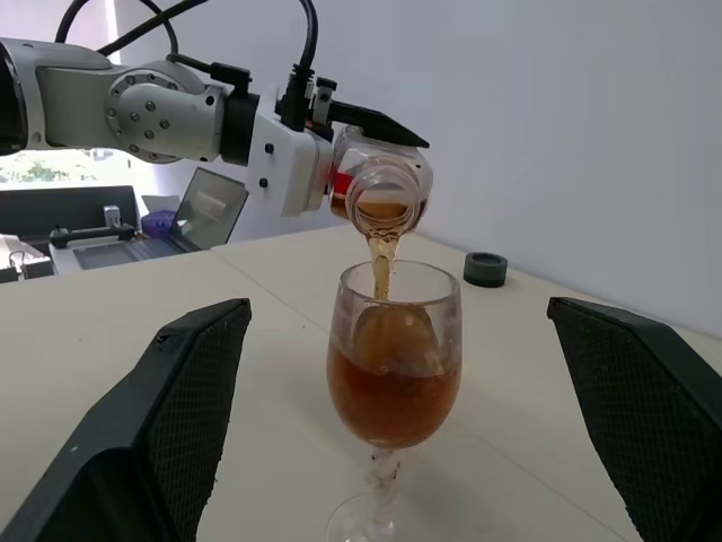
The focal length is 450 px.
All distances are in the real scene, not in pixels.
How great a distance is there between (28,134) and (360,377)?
0.725ft

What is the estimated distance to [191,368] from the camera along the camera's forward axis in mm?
71

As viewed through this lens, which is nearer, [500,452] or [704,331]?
[500,452]

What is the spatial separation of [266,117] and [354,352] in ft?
0.422

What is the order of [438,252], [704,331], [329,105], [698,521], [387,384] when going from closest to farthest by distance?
[698,521] < [387,384] < [329,105] < [704,331] < [438,252]

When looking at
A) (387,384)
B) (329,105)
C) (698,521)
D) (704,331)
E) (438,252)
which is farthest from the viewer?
(438,252)

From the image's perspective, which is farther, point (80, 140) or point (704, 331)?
point (704, 331)

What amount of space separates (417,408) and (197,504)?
13.9cm

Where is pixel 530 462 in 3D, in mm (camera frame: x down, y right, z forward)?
(149, 142, 347)

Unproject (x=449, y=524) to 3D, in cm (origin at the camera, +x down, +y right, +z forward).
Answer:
(16.6, 6.5, 29.0)

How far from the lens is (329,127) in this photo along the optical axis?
27.3 cm

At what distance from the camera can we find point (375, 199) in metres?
0.215

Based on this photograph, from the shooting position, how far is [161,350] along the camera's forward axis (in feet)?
0.237

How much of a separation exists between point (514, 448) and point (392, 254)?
0.761ft

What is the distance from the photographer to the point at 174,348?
2.85 inches

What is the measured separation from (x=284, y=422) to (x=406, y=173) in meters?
0.249

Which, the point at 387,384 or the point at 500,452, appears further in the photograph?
the point at 500,452

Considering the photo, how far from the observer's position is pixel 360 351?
0.652 ft

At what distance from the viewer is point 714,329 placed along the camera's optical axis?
557 mm

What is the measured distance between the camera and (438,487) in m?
0.318

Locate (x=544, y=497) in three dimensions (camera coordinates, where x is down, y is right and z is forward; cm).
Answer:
(16.1, 13.9, 31.6)

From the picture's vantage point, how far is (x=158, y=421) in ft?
0.200

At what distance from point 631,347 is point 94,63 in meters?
0.297
